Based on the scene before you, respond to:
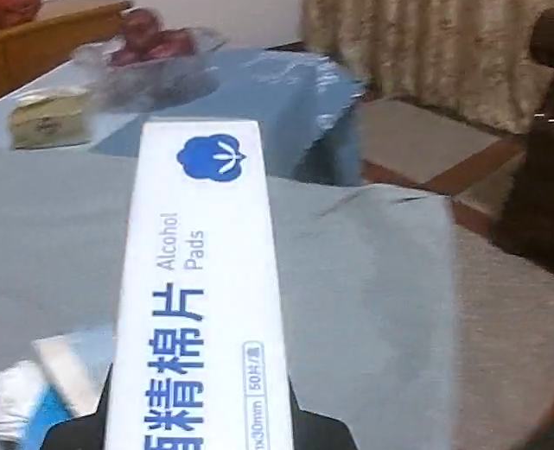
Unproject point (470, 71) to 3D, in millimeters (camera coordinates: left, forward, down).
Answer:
(-835, 2090, -645)

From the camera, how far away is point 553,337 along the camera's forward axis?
3.518 feet

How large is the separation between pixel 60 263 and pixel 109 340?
187 mm

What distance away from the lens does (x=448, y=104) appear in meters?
2.230

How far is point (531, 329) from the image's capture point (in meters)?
1.096

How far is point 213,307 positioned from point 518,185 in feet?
4.363

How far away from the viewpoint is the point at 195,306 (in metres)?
0.095

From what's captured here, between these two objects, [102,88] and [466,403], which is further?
[466,403]

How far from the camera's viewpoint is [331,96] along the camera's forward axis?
1.043 m

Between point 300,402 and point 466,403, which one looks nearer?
point 300,402

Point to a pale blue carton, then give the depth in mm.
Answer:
(73, 372), 291 mm

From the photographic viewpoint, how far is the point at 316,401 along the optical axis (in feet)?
1.098

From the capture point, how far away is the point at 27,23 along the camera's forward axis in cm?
130.9

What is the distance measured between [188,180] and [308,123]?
0.870 metres

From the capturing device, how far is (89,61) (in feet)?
2.663

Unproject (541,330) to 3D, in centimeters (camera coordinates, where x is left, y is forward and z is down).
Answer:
(-61.1, 109.1, 23.1)

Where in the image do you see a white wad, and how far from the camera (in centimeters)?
(15, 398), 28.5 centimeters

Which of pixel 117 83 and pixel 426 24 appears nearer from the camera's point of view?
pixel 117 83

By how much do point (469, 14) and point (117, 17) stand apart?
4.603 feet

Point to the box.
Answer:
[200, 342]
